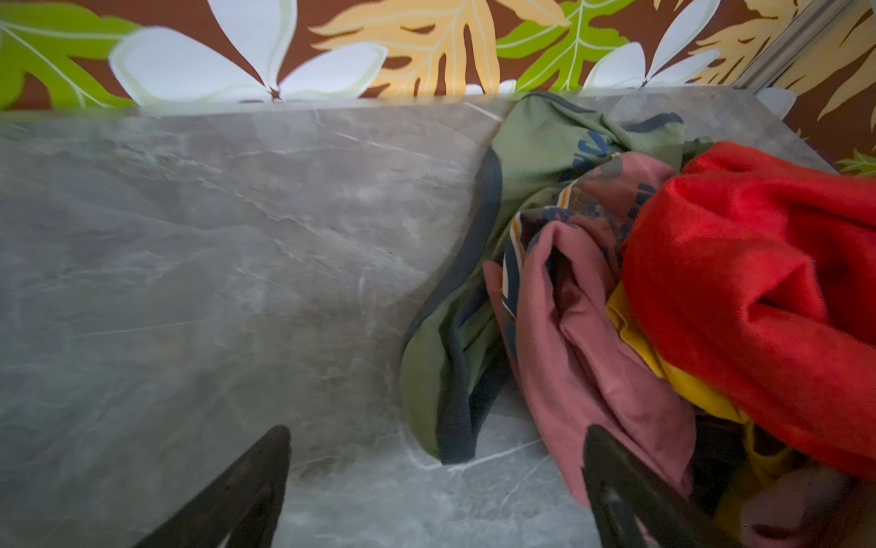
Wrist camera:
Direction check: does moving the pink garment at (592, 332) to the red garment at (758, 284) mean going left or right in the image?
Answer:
right
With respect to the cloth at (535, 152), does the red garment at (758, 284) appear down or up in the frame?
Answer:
down
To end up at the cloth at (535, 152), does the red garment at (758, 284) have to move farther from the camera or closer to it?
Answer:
farther
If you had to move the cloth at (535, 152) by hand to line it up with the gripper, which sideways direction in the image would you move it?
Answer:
left
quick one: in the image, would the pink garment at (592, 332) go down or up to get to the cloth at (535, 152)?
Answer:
up
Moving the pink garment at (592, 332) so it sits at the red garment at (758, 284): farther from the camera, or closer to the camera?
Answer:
closer
